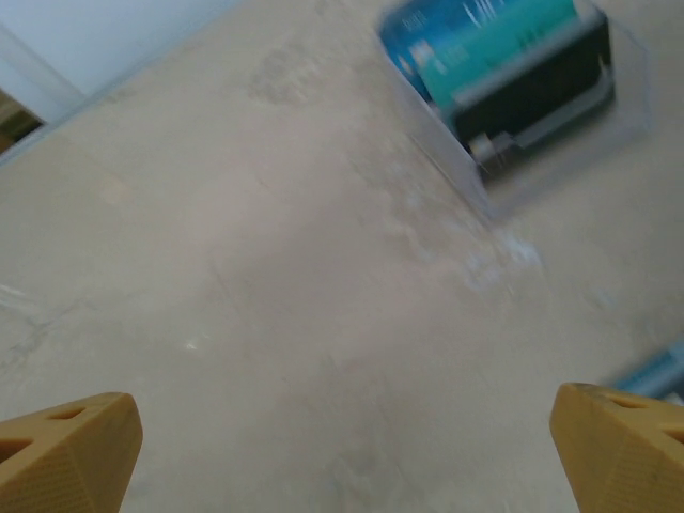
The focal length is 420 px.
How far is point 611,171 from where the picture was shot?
230 mm

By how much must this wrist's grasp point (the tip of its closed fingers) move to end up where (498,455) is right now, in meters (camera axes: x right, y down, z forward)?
(0.074, 0.060, 0.098)

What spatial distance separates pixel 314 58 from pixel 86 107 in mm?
281

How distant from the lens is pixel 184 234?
323 mm

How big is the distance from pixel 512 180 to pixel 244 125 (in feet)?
0.729

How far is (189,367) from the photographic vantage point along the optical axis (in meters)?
0.270

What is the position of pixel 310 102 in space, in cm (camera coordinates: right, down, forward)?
(-2.2, -12.3, 33.8)

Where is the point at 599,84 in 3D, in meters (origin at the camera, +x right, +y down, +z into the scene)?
(0.142, -0.092, 0.224)

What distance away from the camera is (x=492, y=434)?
0.196m

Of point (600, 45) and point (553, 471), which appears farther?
point (600, 45)

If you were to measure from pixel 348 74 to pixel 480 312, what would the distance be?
0.221 m

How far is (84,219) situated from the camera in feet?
1.230

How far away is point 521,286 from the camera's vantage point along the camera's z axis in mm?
221

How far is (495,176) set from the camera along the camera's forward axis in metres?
0.240

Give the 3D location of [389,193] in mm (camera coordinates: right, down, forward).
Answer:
(34, -39, 274)

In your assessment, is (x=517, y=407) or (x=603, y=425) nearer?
(x=603, y=425)

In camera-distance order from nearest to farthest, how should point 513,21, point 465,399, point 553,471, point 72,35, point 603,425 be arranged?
1. point 603,425
2. point 553,471
3. point 465,399
4. point 513,21
5. point 72,35

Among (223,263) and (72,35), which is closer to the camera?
(223,263)

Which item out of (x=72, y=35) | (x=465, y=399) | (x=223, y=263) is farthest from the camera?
(x=72, y=35)

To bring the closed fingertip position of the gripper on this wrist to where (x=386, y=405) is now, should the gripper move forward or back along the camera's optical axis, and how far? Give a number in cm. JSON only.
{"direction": "forward", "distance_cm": 12.5}

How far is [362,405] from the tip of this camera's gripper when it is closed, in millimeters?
137

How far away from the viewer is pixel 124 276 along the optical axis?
32.6 centimetres

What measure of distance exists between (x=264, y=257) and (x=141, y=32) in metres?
0.417

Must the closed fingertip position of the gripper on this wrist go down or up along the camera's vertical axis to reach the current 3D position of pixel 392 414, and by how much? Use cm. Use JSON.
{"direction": "down", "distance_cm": 4.9}

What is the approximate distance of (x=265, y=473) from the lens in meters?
0.224

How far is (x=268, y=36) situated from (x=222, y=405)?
1.097 ft

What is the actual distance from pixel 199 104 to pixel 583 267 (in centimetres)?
34.5
